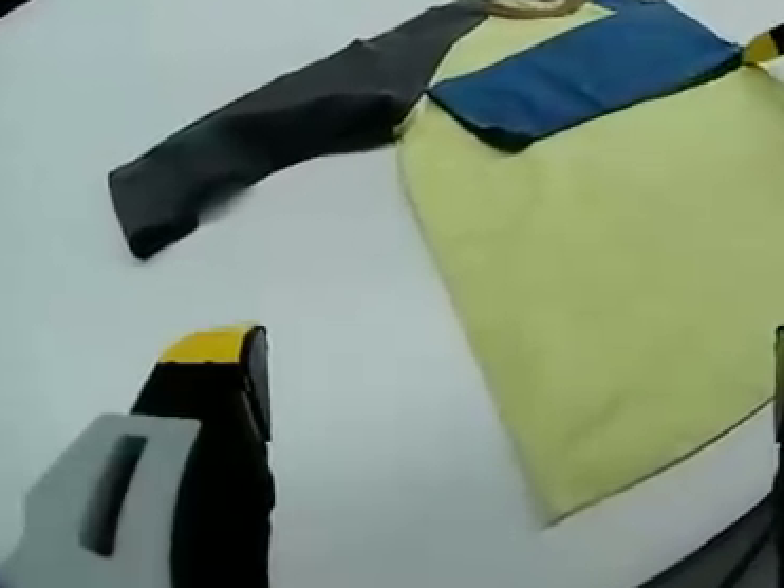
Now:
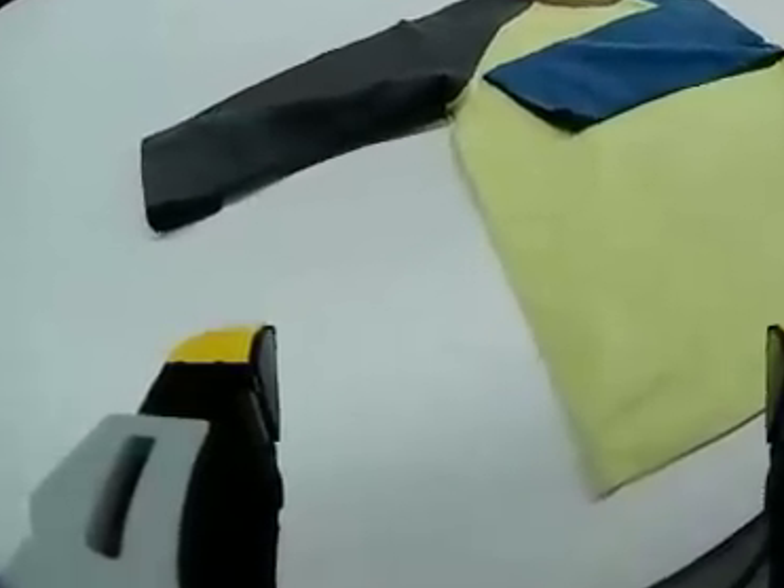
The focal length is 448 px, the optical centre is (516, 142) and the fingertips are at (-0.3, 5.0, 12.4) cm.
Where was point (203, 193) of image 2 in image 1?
[173, 218]
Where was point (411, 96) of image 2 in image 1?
[353, 114]
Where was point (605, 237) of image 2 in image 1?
[552, 254]
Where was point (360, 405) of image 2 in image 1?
[327, 419]
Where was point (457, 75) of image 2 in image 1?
[402, 96]
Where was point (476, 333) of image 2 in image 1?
[424, 355]
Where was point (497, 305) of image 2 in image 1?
[443, 327]
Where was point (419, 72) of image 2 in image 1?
[367, 91]
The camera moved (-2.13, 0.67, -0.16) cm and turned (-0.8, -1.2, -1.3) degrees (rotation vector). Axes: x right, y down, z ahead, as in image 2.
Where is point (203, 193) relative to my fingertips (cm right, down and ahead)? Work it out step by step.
Match in image 1: (173, 218)
Lens distortion: too large to triangulate
Depth by eye ≈ 21.9 cm
Right of the camera ≈ -18.8 cm
Down from the camera ≈ 3.1 cm
From the fingertips = (right, down, depth) - fingertips = (-18.8, 3.1, 21.9) - (-0.3, 5.0, 12.4) = (-18.5, -1.9, 9.5) cm
Between the fingers? no
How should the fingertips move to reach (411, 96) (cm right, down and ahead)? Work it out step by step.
Match in image 1: (353, 114)
Lens distortion: too large to triangulate
Depth by eye ≈ 29.0 cm
Right of the camera ≈ -7.0 cm
Down from the camera ≈ -3.1 cm
From the fingertips = (right, down, depth) - fingertips = (-7.0, -3.1, 29.0) - (-0.3, 5.0, 12.4) = (-6.7, -8.1, 16.6) cm
Between the fingers? no
